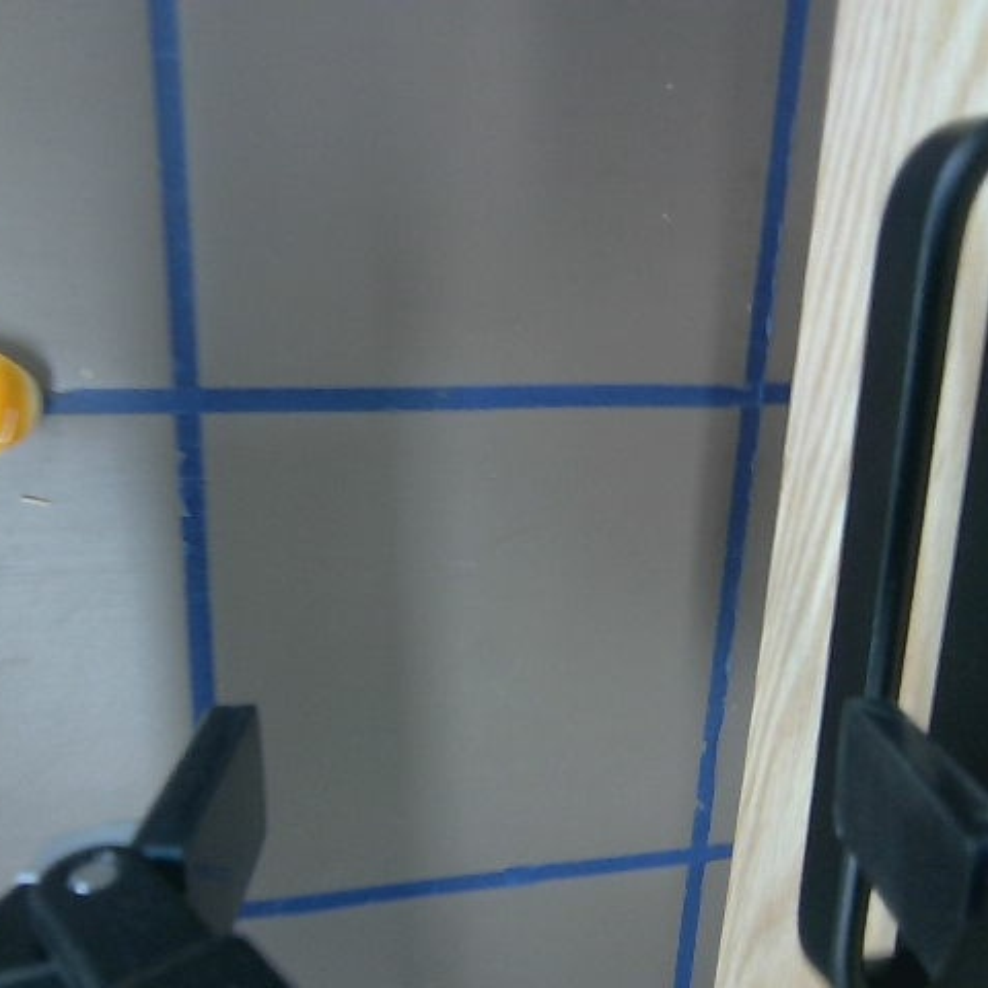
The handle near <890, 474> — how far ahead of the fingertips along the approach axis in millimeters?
10
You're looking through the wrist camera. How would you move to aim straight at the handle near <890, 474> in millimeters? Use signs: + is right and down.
(+56, -40)
